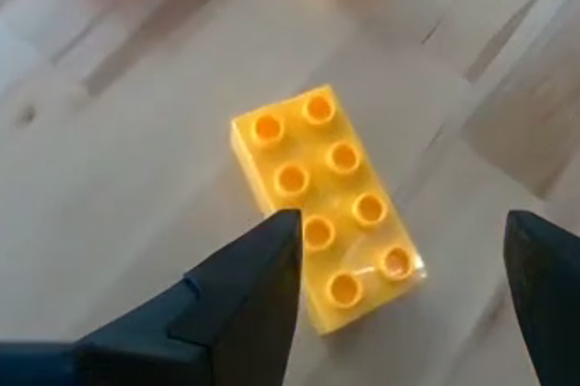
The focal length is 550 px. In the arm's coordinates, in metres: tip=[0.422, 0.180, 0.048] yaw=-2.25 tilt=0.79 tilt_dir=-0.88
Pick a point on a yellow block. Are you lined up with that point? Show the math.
Yellow block: at (330, 206)
Where the gripper would land if lowered vertically: (370, 278)
Error right in the picture ~ -0.011 m
Error up in the picture ~ 0.019 m
Picture right, in the arm's axes = (cos(yaw), sin(yaw)) = (cos(-2.25), sin(-2.25)) = (-0.628, -0.778)
Picture up, in the arm's axes = (-sin(yaw), cos(yaw)) = (0.778, -0.628)
Move = error right * picture right + error up * picture up = -0.011 * (-0.628, -0.778) + 0.019 * (0.778, -0.628) = (0.022, -0.003) m
Target = tip + move = (0.422, 0.180) + (0.022, -0.003) = (0.444, 0.177) m
Distance to move = sqrt(0.022**2 + (-0.003)**2) = 0.022 m
Lined up (within 0.02 m)? 0.022 >= 0.02, so no
